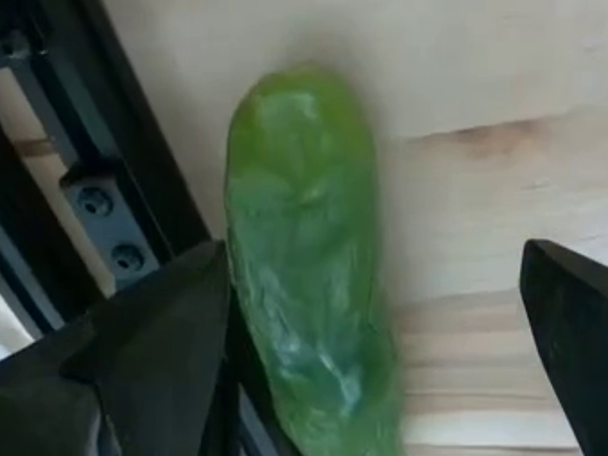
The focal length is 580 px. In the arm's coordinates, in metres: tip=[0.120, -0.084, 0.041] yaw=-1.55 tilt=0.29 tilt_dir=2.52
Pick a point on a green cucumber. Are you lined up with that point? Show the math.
Green cucumber: pixel (302, 184)
Spot straight below the gripper: (396, 122)
Error right in the image ≈ -0.020 m
Error up in the image ≈ -0.002 m
Image right, in the arm's axes = (cos(yaw), sin(yaw)) = (cos(-1.55), sin(-1.55)) = (0.021, -1.000)
Image up, in the arm's axes = (-sin(yaw), cos(yaw)) = (1.000, 0.021)
Move = error right × image right + error up × image up = -0.020 × (0.021, -1.000) + (-0.002) × (1.000, 0.021) = (-0.002, 0.020) m
New position = tip + move = (0.120, -0.084) + (-0.002, 0.020) = (0.118, -0.064) m
Length of the move = √((-0.002)² + 0.020²) = 0.02010 m
Lined up (within 0.02 m)? 0.02010 ≥ 0.02, so no
